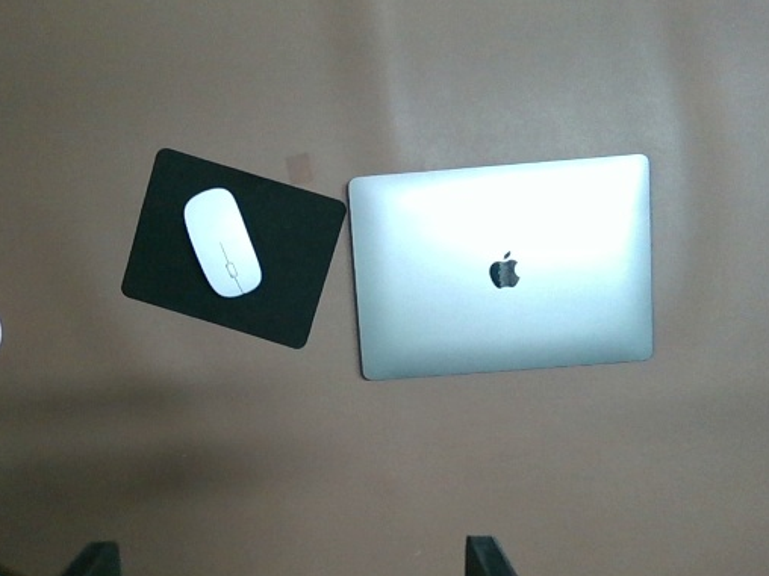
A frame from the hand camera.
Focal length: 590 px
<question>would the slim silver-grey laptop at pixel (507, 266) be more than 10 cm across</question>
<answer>yes</answer>
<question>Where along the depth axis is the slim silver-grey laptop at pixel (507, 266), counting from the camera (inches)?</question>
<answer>23.7 in</answer>
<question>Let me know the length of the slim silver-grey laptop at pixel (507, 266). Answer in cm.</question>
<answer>30.0 cm</answer>
